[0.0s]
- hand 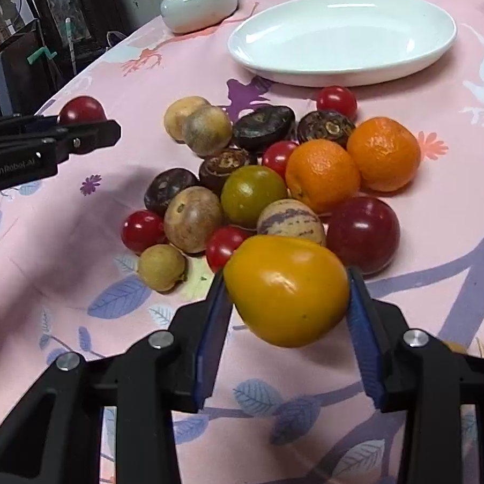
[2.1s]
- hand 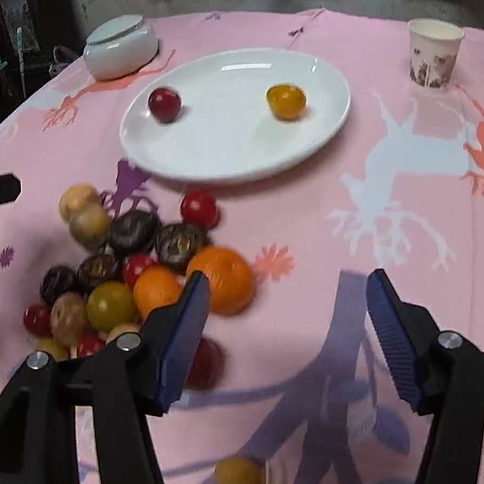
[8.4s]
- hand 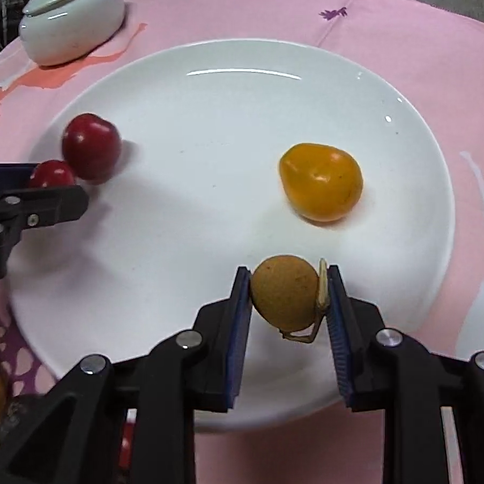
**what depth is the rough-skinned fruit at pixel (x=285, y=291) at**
10.3 cm

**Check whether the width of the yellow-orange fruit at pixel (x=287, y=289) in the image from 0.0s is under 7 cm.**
Yes

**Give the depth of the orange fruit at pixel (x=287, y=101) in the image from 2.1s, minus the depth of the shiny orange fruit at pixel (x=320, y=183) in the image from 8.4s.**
17.9 cm

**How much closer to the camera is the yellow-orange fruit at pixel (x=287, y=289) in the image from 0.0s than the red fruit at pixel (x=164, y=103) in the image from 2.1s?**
24.9 cm

